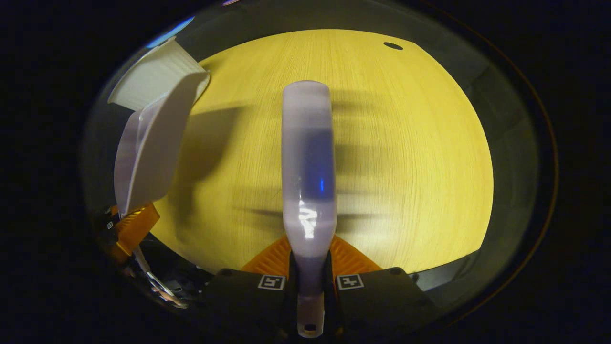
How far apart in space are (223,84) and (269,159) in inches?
9.35

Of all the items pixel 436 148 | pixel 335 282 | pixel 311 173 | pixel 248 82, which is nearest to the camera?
pixel 335 282

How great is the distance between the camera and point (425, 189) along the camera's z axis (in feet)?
0.46

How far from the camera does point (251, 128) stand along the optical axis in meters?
0.18

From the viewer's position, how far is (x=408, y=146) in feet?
0.49

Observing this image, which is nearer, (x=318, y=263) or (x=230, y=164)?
(x=318, y=263)

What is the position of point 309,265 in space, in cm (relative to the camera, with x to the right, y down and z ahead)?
(0.0, 7.2, 9.6)

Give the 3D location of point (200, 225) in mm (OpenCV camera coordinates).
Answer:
(-164, 78, 175)

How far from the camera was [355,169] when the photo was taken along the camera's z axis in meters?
0.15

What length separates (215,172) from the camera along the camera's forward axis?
0.18 m

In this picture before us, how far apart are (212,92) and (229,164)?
8.18 inches

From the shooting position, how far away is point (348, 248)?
0.11m

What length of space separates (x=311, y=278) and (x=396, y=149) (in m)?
0.17

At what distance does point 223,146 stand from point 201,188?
78mm

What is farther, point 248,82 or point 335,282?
point 248,82

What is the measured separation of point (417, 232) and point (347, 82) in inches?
9.58

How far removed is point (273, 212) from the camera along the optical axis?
0.540 ft

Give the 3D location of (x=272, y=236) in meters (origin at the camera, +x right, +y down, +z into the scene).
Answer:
(-0.042, 0.075, 0.162)

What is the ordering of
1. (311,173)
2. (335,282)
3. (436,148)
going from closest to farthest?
(335,282)
(311,173)
(436,148)

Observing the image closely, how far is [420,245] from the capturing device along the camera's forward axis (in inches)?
5.23

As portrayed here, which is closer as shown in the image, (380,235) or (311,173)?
(311,173)

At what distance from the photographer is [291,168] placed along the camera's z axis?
9.8cm

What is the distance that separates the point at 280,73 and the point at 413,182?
0.868 feet
